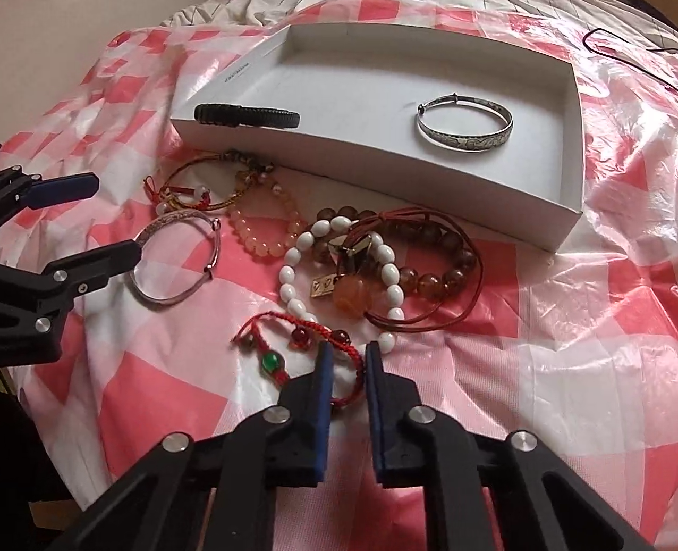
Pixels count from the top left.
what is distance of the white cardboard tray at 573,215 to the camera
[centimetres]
12 centimetres

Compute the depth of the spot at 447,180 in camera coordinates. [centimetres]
15 centimetres

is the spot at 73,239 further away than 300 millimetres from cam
no

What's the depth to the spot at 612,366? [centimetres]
9 centimetres

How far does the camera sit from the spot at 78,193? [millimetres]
161 millimetres

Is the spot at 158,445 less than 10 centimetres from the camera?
yes

